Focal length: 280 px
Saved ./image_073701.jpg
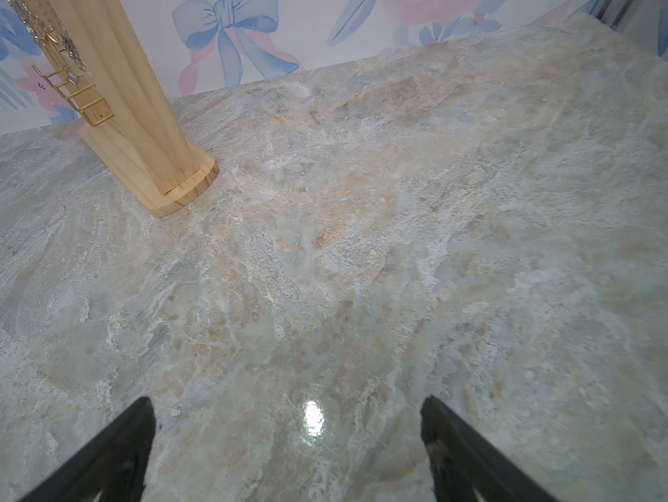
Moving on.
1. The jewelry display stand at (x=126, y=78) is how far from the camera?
20.3 centimeters
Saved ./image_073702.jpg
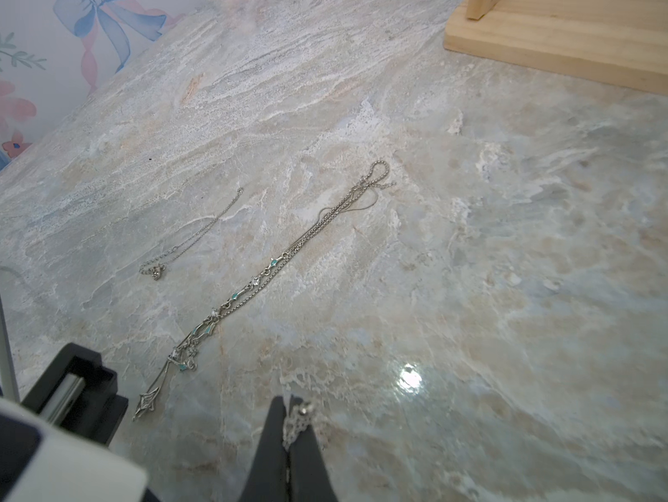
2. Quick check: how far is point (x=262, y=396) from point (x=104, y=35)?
62.8 centimeters
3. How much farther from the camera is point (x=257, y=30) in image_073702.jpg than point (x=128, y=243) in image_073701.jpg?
12.7 centimeters
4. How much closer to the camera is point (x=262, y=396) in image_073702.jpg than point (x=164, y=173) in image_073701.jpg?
9.4 centimeters
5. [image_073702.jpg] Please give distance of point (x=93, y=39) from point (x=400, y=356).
65.8 centimeters
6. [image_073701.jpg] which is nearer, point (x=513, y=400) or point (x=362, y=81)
point (x=513, y=400)
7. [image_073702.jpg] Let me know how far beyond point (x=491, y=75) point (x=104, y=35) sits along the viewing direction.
18.0 centimeters
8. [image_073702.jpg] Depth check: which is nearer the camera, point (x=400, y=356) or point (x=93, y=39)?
point (x=400, y=356)
